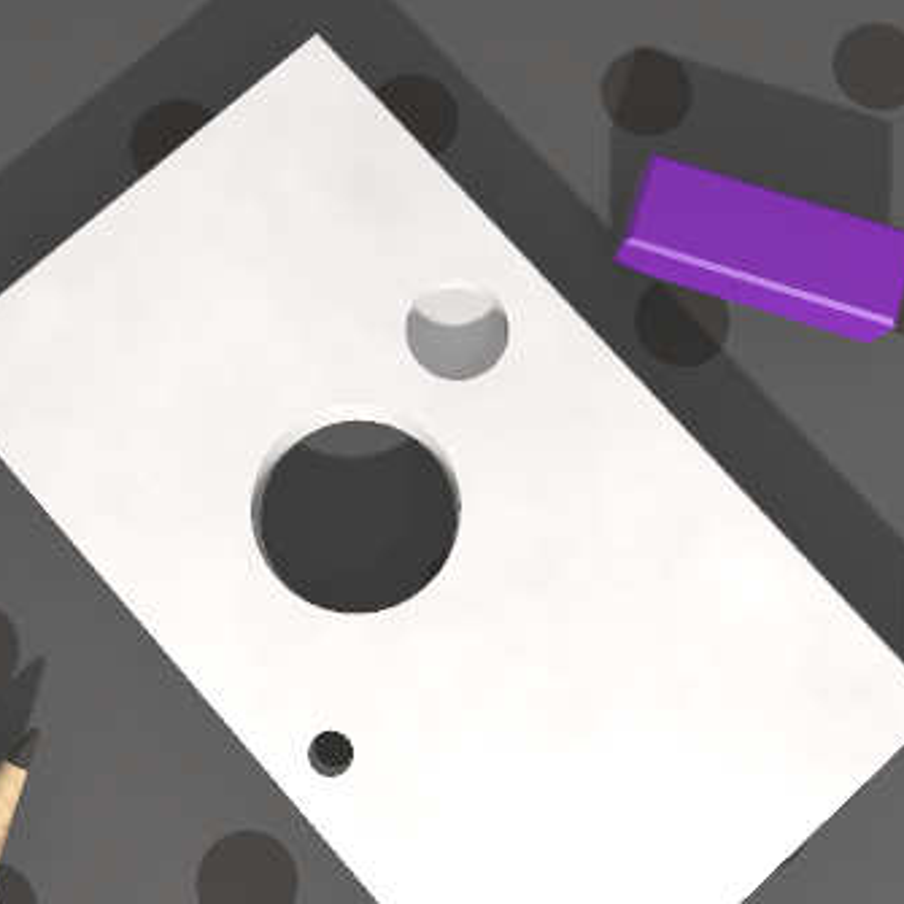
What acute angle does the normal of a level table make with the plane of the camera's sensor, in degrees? roughly 82 degrees
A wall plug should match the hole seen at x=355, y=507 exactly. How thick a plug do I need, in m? roughly 0.047 metres
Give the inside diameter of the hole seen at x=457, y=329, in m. roughly 0.024 metres
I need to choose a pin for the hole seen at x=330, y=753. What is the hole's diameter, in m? roughly 0.010 metres
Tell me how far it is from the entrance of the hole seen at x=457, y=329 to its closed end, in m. roughly 0.008 metres
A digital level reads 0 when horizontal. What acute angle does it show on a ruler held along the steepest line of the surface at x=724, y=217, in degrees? roughly 0 degrees
